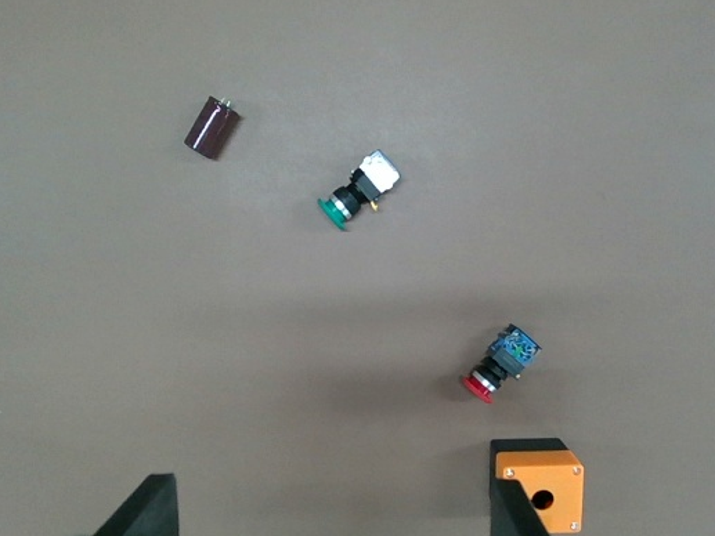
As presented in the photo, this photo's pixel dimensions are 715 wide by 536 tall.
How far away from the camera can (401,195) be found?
53.1 cm

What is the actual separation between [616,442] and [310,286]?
1.188 feet

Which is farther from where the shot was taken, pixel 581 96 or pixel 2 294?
pixel 2 294

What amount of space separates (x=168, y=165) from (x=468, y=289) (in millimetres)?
322

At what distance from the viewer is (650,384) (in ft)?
1.772

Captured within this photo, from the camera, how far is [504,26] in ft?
1.673

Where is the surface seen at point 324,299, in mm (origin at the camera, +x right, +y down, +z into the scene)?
(-33, 32, 545)

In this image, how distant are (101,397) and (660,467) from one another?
600 mm

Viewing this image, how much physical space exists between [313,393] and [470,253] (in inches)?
8.54

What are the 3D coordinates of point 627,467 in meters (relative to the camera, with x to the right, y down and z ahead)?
(0.289, 0.214, 0.550)

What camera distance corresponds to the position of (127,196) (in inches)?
21.34

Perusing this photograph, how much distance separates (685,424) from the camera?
54.3 centimetres

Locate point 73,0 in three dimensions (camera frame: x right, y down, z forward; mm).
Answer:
(-268, -253, 525)

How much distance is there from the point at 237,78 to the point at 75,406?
38.1 centimetres

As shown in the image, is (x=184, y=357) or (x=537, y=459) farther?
(x=184, y=357)

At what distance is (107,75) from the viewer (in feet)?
1.740

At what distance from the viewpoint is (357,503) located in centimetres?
56.7

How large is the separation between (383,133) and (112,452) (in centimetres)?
44.1

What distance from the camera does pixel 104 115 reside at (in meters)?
0.535

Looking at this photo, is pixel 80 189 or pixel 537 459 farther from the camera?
pixel 80 189

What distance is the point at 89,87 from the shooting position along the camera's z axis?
532mm
